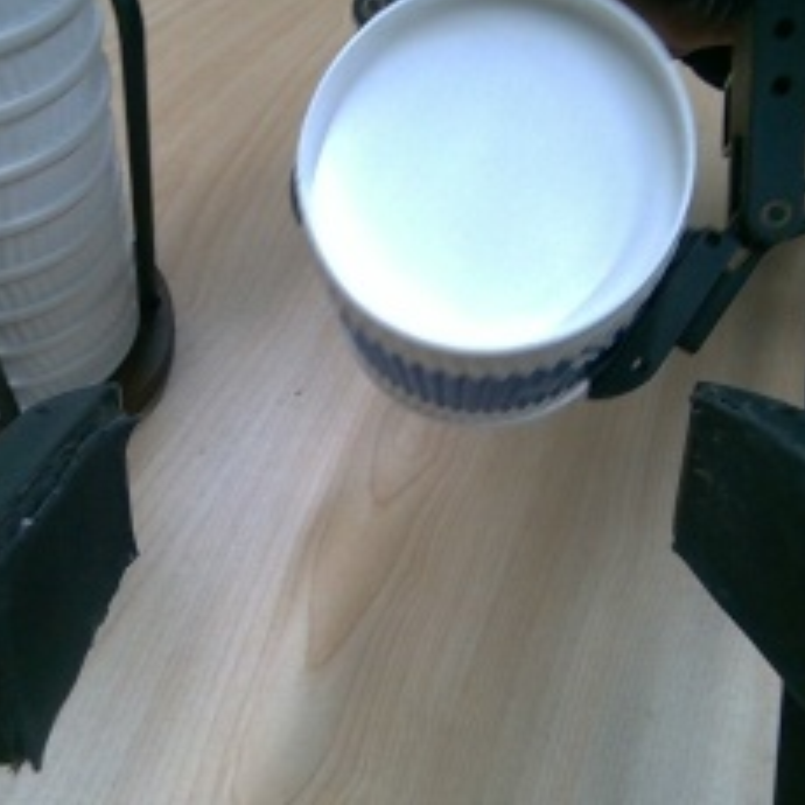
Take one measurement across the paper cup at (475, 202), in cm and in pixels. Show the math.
Physical size ≈ 5.7 cm
Edge pixels: (319, 265), (690, 116)
Size in pixels = √((690 - 319)² + (265 - 116)²) = 400 px
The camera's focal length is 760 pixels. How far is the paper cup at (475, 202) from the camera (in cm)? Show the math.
Depth = focal length · physical size / size in pixels = 760 · 5.7 / 400 = 10.8 cm
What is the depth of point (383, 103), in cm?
11.8
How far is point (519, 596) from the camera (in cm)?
23.2
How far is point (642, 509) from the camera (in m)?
0.256
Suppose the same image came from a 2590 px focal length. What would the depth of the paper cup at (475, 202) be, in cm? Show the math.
Depth = focal length · physical size / size in pixels = 2590 · 5.7 / 400 = 36.9 cm
